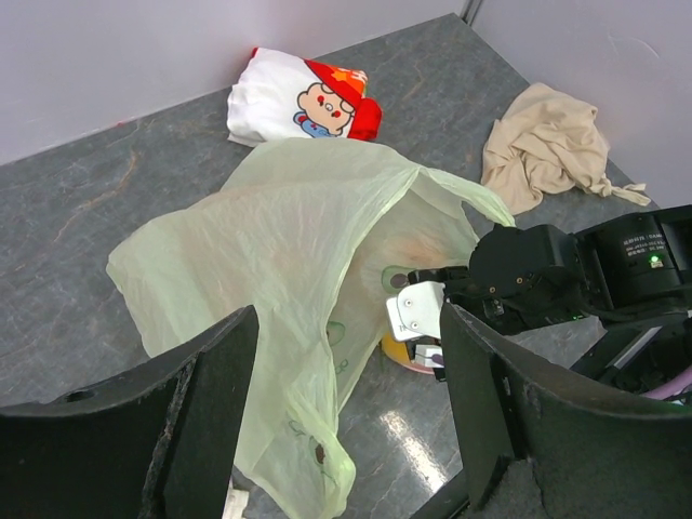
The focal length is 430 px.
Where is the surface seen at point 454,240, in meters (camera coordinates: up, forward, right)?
(0.024, 0.492, 0.119)

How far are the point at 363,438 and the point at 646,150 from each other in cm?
74.8

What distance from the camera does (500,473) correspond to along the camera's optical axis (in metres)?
0.09

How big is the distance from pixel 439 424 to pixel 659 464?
0.54 meters

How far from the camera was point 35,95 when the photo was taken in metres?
0.56

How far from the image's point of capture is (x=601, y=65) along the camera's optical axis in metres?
0.80

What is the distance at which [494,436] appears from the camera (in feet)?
0.30

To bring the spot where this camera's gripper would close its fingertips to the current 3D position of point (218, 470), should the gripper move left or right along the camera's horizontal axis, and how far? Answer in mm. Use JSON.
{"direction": "left", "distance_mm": 32}

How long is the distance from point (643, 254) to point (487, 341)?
251 mm

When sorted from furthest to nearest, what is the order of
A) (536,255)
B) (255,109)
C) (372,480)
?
(255,109) > (372,480) > (536,255)

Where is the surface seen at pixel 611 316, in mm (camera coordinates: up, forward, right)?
(-39, 299, 185)

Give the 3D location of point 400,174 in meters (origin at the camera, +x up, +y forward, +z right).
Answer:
(0.080, 0.393, 0.045)

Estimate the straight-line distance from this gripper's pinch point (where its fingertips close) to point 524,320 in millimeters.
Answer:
238

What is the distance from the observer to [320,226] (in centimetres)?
39.4

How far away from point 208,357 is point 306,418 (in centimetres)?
24.1

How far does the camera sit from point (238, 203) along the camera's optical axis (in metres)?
0.43

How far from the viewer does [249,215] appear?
0.42 meters

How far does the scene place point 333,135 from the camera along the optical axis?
68.8cm

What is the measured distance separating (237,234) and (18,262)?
34.8 cm

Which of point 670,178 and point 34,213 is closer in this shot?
point 34,213

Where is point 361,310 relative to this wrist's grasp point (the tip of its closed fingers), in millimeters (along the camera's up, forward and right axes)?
(-40, 350, 13)

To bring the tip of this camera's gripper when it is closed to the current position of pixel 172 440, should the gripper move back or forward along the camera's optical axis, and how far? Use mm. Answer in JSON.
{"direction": "back", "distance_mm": 70}

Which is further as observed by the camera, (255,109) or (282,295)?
(255,109)

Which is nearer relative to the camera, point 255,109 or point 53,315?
point 53,315

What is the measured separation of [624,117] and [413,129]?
0.41m

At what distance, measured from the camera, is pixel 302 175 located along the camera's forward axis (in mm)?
504

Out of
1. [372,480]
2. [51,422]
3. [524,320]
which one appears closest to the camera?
[51,422]
